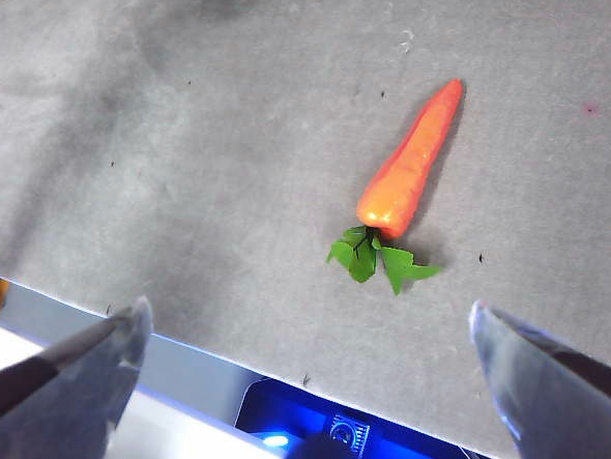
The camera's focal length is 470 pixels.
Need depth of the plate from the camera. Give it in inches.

no plate in view

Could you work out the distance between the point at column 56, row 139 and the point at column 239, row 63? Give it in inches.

9.9

